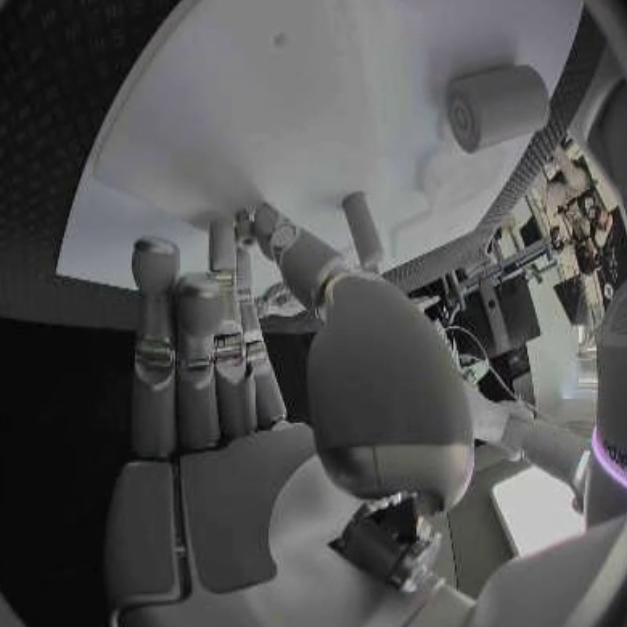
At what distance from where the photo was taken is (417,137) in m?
0.115

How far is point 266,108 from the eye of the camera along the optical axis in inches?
2.60

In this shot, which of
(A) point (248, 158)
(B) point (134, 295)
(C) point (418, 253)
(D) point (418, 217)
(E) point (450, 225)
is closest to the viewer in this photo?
(A) point (248, 158)

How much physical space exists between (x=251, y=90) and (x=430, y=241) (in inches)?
12.59

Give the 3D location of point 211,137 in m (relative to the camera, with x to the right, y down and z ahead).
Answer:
(-0.039, -0.056, 0.067)

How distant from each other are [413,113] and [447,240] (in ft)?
0.953

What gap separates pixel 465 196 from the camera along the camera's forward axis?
191 millimetres

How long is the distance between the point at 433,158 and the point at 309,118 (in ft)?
0.382

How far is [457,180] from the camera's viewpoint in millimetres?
161

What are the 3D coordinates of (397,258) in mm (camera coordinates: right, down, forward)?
(135, -69, 325)

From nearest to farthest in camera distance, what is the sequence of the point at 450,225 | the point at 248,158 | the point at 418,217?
the point at 248,158
the point at 418,217
the point at 450,225

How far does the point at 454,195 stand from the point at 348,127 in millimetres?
162

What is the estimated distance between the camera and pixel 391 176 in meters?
0.145

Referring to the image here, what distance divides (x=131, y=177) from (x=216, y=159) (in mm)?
39

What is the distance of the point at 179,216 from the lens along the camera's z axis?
0.096 metres

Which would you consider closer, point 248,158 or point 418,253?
point 248,158

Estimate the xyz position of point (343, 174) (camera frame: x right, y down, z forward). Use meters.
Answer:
(0.018, -0.063, 0.113)

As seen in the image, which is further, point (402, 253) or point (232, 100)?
point (402, 253)

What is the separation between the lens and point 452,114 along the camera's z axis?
89 mm

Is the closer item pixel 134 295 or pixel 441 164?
pixel 441 164

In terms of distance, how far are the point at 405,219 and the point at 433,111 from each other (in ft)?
0.398

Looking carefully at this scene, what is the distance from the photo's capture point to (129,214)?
0.298 ft

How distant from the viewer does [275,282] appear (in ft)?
0.820
